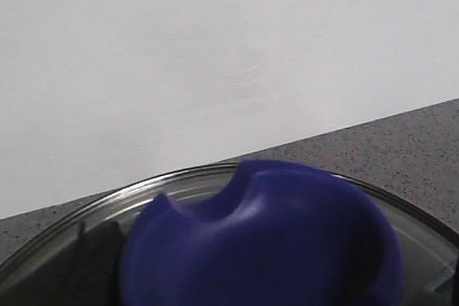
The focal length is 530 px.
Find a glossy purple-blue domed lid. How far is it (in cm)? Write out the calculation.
Pixel: (256, 283)
Opposite edges: (120, 272), (401, 272)
Span in pixels = 401 - 120 = 281 px
Actual span ≈ 5.8 cm
Distance from the camera = focal length × actual span / span in pixels = 530 × 5.8 / 281 = 10.9 cm
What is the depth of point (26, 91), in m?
0.343
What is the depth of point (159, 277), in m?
0.112
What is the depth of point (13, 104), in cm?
34.3
